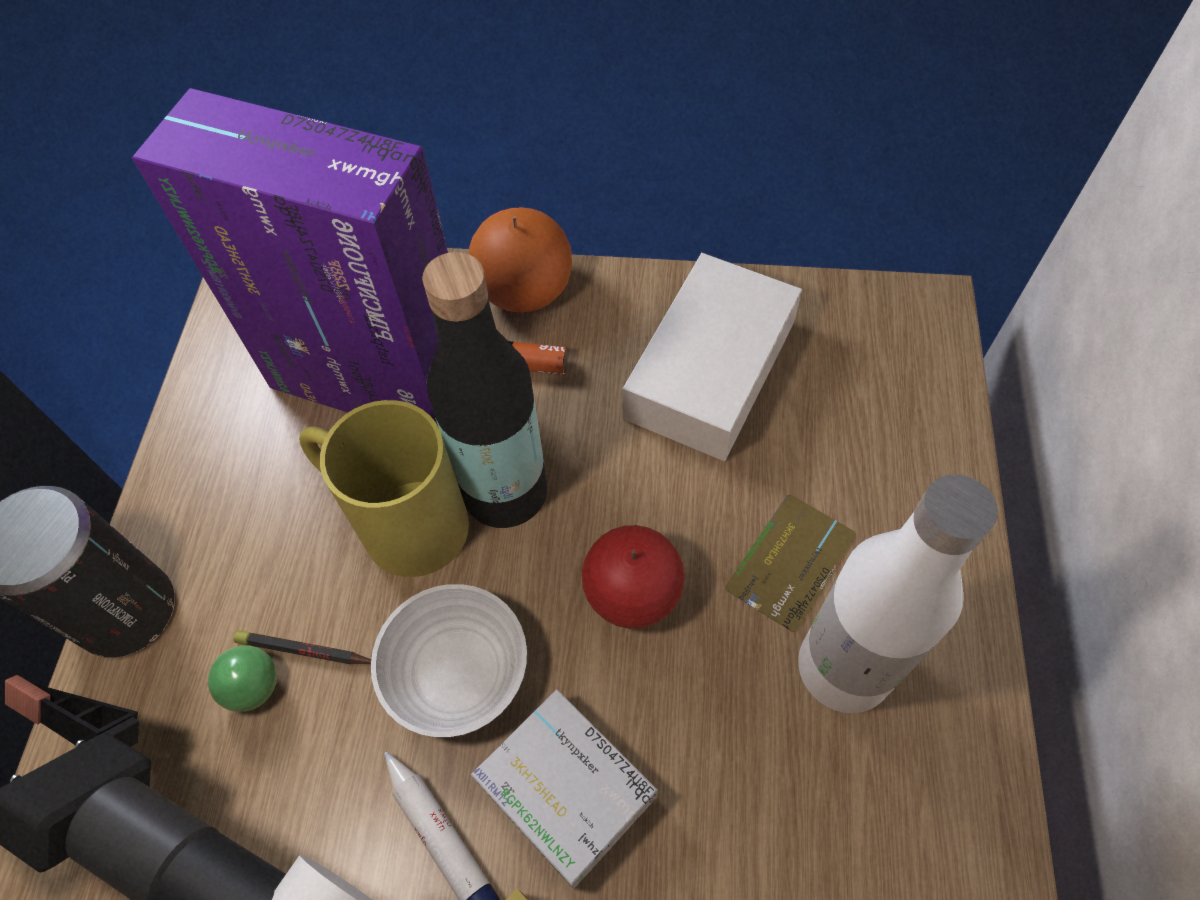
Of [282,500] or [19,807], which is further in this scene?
[282,500]

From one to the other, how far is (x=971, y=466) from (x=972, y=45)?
148.6 centimetres

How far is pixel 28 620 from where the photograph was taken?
3.623 ft

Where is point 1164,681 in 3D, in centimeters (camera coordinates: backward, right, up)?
(-52.5, 31.7, -13.0)

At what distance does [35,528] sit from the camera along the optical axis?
51.6cm

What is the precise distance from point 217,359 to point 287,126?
0.860 feet

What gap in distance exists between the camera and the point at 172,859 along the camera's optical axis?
419 millimetres

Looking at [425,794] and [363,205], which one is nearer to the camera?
[363,205]

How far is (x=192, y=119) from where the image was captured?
1.702 ft

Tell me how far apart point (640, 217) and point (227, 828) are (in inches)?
50.11

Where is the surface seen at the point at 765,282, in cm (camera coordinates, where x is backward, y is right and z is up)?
(-69.1, 12.2, 12.4)

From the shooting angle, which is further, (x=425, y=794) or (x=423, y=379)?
(x=423, y=379)

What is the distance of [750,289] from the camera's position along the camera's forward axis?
68.8 centimetres

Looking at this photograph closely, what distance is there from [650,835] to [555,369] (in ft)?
1.071

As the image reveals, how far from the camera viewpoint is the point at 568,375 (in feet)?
2.313

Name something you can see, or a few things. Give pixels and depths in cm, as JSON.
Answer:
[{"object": "bowl", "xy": [448, 660], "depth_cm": 59.5}, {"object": "mug", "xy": [390, 469], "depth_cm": 63.5}]

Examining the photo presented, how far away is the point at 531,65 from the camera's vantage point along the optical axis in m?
1.821

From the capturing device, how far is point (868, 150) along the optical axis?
66.47 inches
